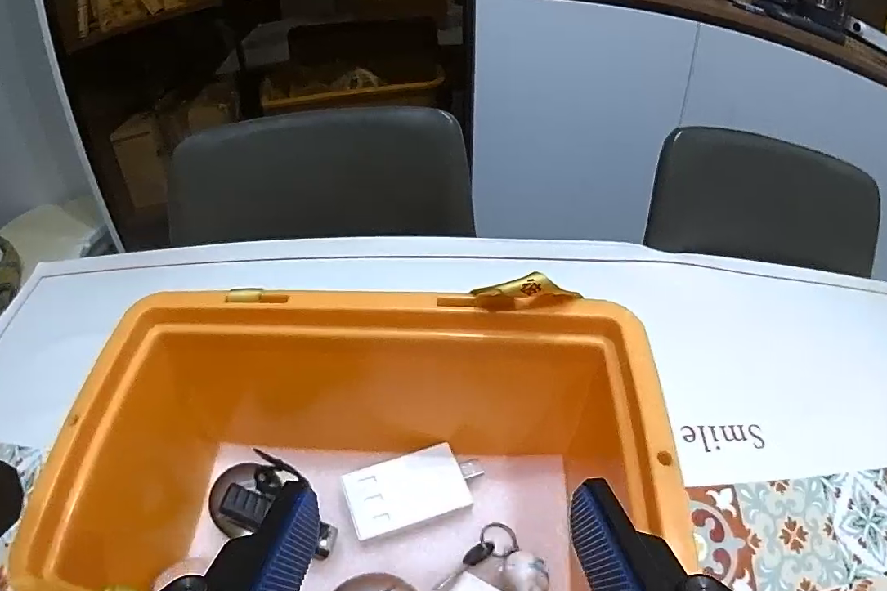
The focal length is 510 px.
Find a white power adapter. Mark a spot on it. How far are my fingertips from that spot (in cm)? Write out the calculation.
Where the fingertips would meet: pixel (448, 501), depth ≈ 12.9 cm
White power adapter: pixel (406, 490), depth ≈ 31.0 cm
Forward = object depth - fingertip depth = 31.0 - 12.9 = 18.1 cm
Right of the fingertips ≈ -2.5 cm
Down from the fingertips ≈ 4.4 cm
Total distance = √(forward² + right² + down²) = √(18.1² + (-2.5)² + 4.4²) = 18.8 cm
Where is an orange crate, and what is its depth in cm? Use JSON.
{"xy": [352, 376], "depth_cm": 28.7}
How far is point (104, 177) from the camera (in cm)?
91.8
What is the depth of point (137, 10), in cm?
68.9
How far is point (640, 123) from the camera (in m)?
0.80
